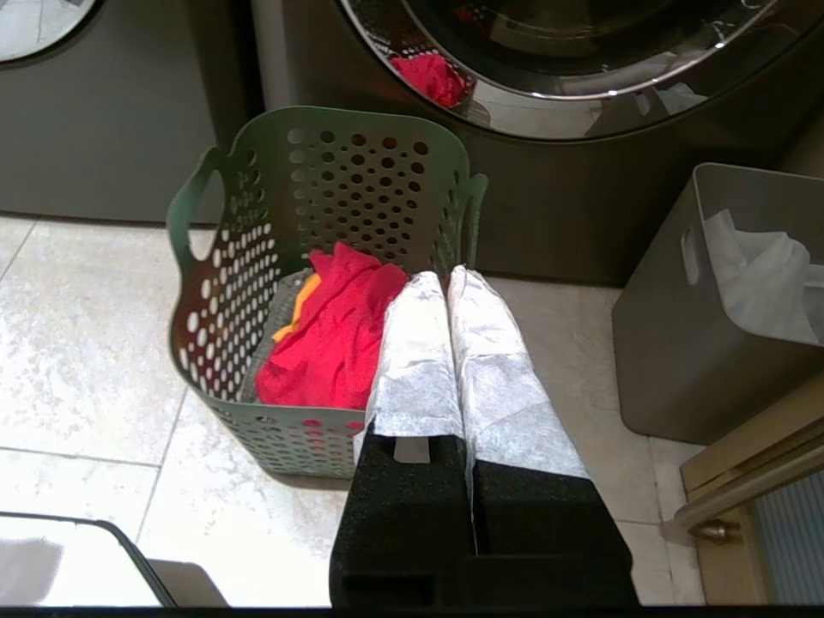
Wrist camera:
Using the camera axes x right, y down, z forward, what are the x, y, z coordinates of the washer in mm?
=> (251, -253, 626)
